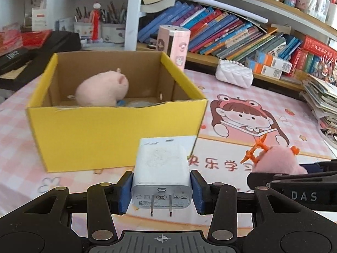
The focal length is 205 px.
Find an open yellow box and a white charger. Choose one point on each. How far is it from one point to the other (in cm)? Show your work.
Open yellow box: pixel (113, 128), depth ≈ 25.4 cm
White charger: pixel (162, 168), depth ≈ 13.1 cm
Gap in the image plane ≈ 6.7 cm
Depth gap = 25.4 - 13.1 = 12.3 cm
Distance = sqrt(gap in the image plane^2 + depth gap^2) = sqrt(6.7^2 + 12.3^2) = 14.0 cm
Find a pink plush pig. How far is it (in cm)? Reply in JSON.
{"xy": [102, 88], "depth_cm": 35.5}
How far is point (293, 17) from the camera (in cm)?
61.2
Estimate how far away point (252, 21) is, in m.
0.641
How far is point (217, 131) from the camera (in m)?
0.426
